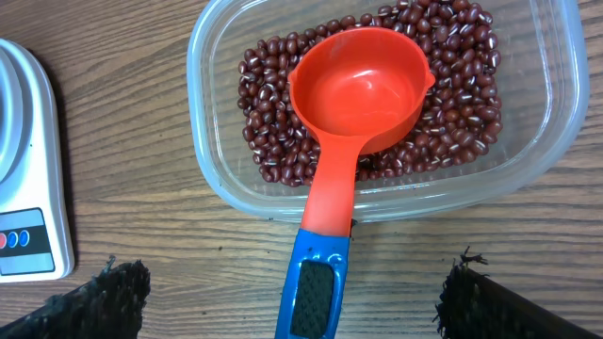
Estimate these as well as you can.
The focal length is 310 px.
- the orange-red scoop seen at (363, 89) distance from lens (centimeters): 17
- the scale seen at (28, 226) distance from lens (centimeters): 25
- the spot at pixel (224, 307) distance from lens (centimeters): 22
